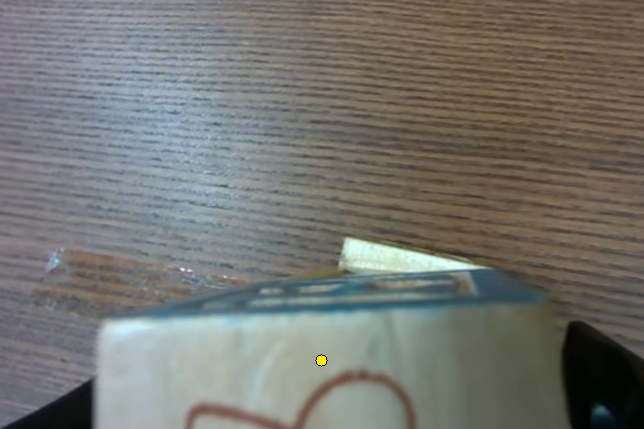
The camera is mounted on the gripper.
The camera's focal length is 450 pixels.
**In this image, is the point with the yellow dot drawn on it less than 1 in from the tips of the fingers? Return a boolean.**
False

